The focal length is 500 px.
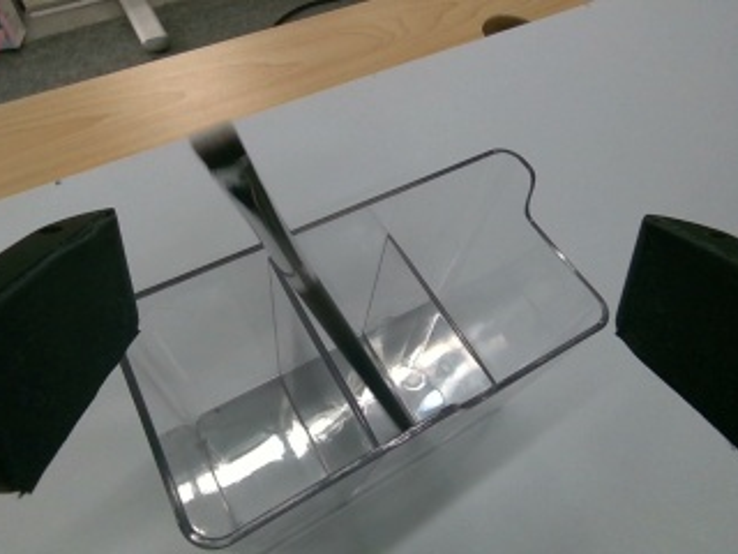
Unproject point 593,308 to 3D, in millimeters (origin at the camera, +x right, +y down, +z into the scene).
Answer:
(67, 9, 153)

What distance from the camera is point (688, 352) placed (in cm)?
8.1

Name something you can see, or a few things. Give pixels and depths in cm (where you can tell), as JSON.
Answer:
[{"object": "slim dark glossy stick", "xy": [305, 282], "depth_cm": 13.5}, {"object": "clear plastic organizer", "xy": [552, 261]}]

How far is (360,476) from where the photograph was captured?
123mm

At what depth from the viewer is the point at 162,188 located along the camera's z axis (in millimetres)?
264

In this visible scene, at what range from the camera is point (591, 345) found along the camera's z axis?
0.245m

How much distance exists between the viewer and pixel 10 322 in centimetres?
5.8

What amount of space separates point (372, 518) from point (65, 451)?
0.407 feet

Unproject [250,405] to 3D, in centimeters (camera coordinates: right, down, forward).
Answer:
(-5.0, 5.4, 20.9)

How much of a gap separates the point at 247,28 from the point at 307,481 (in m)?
1.487

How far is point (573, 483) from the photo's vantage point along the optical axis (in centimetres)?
21.0

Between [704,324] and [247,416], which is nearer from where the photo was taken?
[704,324]

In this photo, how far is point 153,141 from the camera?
307mm

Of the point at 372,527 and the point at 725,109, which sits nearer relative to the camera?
the point at 372,527

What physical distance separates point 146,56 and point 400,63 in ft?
3.914

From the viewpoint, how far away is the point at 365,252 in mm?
162

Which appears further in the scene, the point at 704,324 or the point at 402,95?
the point at 402,95

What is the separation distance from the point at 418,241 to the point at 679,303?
0.330 feet
